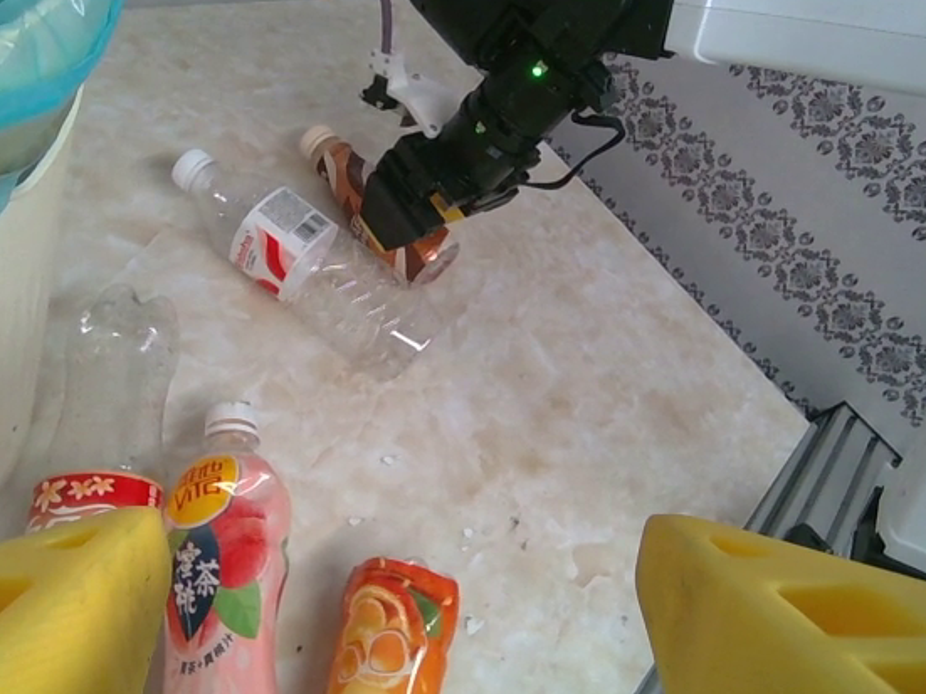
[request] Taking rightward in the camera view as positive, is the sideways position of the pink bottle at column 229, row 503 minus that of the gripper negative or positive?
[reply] negative
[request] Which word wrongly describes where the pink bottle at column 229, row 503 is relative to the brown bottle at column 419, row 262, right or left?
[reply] right
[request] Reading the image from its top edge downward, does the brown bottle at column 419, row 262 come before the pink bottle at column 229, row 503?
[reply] yes
